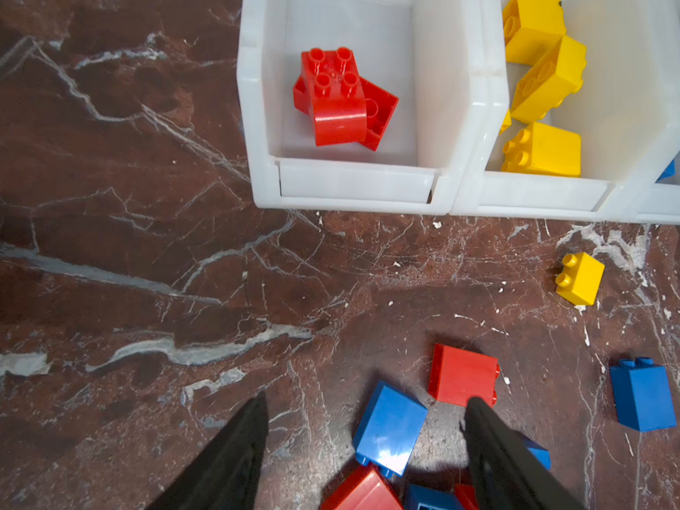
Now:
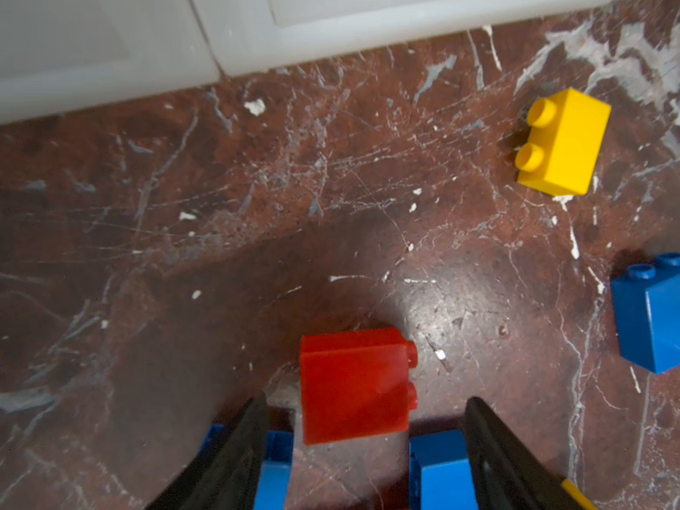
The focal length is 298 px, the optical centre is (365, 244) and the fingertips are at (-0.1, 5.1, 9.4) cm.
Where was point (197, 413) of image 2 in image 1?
[373, 370]
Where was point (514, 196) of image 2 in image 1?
[553, 299]
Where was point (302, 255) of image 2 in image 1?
[443, 298]
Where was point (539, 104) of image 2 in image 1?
[568, 255]
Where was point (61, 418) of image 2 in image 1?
[310, 348]
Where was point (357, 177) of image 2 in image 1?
[476, 267]
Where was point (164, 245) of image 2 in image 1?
[383, 274]
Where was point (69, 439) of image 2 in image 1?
[309, 362]
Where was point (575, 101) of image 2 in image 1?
[587, 258]
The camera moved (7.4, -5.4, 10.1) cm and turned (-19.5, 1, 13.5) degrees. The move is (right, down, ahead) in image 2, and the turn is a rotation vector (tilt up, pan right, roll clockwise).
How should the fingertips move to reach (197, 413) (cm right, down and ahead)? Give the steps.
Match in image 1: (373, 370)
Lens distortion: small
With the camera's turn undone = (373, 370) rotated by (19.5, -1, -13.5) degrees = (383, 258)
Shift in x = 383 - 197 = 186 px
Pixels from centre = 383 - 365 = 18 px
Depth = (focal length * move right - pixels from centre * move ahead) / shift = (298 * 7.4 - 18 * 10.1) / 186 = (2205.2 - 181.8) / 186 = 2023.4 / 186 = 10.9 cm
Right of the camera: about -6.2 cm
Down from the camera: about 5.8 cm
From the fingertips = (right, down, depth) - fingertips = (-6.2, 5.8, 10.9) - (-0.1, 5.1, 9.4) = (-6.1, 0.7, 1.5) cm
Would the fingertips close on that exact spot? no
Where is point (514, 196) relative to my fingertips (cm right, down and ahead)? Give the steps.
Match in image 1: (553, 299)
Lens distortion: small, but non-square pixels can throw off triangulation
Depth by eye: about 12.4 cm
Right of the camera = (x - centre x) * depth / focal length = (514 - 365) * 12.4 / 298 = 6.2 cm
Down from the camera = (y - centre y) * depth / focal length = (196 - 244) * 12.4 / 298 = -2.0 cm
From the fingertips = (right, down, depth) - fingertips = (6.2, -2.0, 12.4) - (-0.1, 5.1, 9.4) = (6.3, -7.1, 3.0) cm
Would the fingertips close on that exact spot? no
